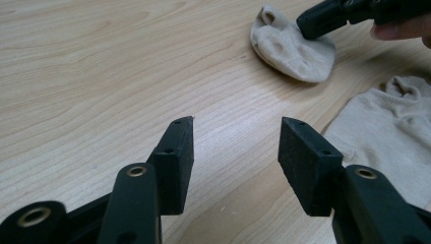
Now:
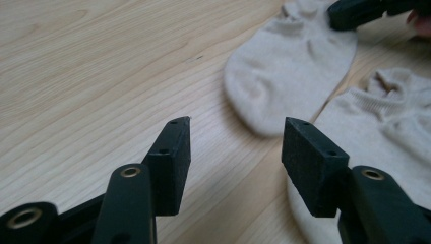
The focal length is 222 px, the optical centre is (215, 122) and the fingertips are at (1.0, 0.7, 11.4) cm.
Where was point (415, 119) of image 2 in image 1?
[426, 118]
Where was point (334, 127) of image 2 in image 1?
[356, 119]
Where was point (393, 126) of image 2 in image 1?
[407, 121]
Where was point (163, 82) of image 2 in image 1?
[213, 74]
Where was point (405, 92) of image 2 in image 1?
[419, 94]
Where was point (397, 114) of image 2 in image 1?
[411, 112]
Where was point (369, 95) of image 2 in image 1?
[387, 94]
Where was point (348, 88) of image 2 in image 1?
[368, 89]
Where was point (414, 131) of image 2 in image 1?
[425, 125]
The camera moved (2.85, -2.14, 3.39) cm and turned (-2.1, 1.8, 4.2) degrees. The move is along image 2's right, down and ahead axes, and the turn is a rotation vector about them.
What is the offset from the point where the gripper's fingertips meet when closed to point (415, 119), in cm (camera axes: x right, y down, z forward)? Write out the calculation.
Match in image 1: (426, 118)
Lens distortion: small
Without the rotation = (426, 118) rotated by (2.1, -1.8, -4.2) degrees = (413, 95)
Shift in y = 95 - 119 = -24 px
Pixels from centre = 95 - 122 = -27 px
Depth = (focal length × move down - pixels from centre × move ahead) / shift = (222 × (-2.14) - (-27) × 3.39) / (-24) = (-475.08 - (-91.53)) / (-24) = -383.55 / (-24) = 16.0 cm
Right of the camera ≈ 14.6 cm
Down from the camera ≈ -0.2 cm
From the fingertips = (right, down, depth) - fingertips = (14.6, -0.2, 16.0) - (1.0, 0.7, 11.4) = (13.6, -0.9, 4.6) cm
Would the fingertips close on that exact spot? no
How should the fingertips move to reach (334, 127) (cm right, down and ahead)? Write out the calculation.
Match in image 1: (356, 119)
Lens distortion: small
Without the rotation = (356, 119) rotated by (2.1, -1.8, -4.2) degrees = (346, 101)
Shift in y = 101 - 127 = -26 px
Pixels from centre = 101 - 122 = -21 px
Depth = (focal length × move down - pixels from centre × move ahead) / shift = (222 × (-2.14) - (-21) × 3.39) / (-26) = (-475.08 - (-71.19)) / (-26) = -403.89 / (-26) = 15.5 cm
Right of the camera = (x - centre x) × depth / focal length = (334 - 215) × 15.5 / 222 = 8.3 cm
Down from the camera = (y - centre y) × depth / focal length = (127 - 122) × 15.5 / 222 = 0.3 cm
From the fingertips = (right, down, depth) - fingertips = (8.3, 0.3, 15.5) - (1.0, 0.7, 11.4) = (7.3, -0.4, 4.1) cm
Would the fingertips close on that exact spot? no
